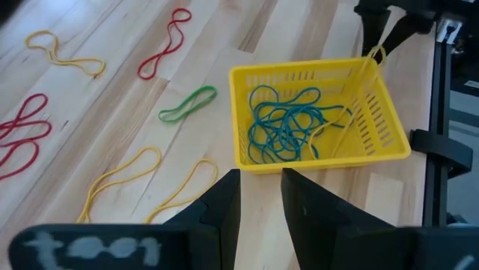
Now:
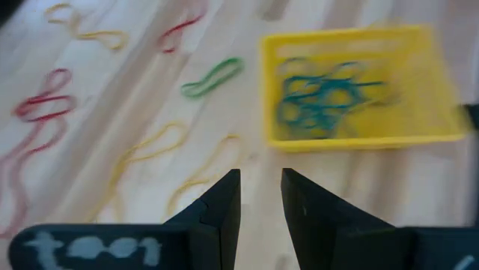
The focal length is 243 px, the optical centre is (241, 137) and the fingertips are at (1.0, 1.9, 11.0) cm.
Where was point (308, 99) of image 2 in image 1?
[276, 123]
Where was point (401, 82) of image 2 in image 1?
[356, 106]
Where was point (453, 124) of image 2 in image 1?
[402, 143]
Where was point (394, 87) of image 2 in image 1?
[350, 112]
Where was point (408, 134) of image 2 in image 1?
[364, 155]
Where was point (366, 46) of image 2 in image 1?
[324, 75]
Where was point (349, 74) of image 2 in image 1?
[312, 99]
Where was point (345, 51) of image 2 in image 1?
[307, 80]
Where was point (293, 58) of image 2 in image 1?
[261, 85]
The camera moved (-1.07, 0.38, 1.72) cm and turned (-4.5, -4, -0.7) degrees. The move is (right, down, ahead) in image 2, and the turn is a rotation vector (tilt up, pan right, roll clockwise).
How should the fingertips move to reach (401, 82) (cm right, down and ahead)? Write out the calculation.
In image 1: (356, 106)
Lens distortion: small, but the shift is too small to rely on once the turn is undone
Depth ≈ 24.5 cm
Right of the camera ≈ 16.4 cm
Down from the camera ≈ -5.6 cm
From the fingertips = (right, down, depth) - fingertips = (16.4, -5.6, 24.5) - (1.0, 1.9, 11.0) = (15.4, -7.5, 13.5) cm
If I closed now, would that point be between the fingertips? no
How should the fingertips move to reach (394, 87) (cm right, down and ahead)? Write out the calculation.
In image 1: (350, 112)
Lens distortion: small, but the shift is too small to rely on once the turn is undone
Depth ≈ 25.2 cm
Right of the camera ≈ 16.1 cm
Down from the camera ≈ -5.3 cm
From the fingertips = (right, down, depth) - fingertips = (16.1, -5.3, 25.2) - (1.0, 1.9, 11.0) = (15.1, -7.2, 14.2) cm
If I closed now, would that point be between the fingertips? no
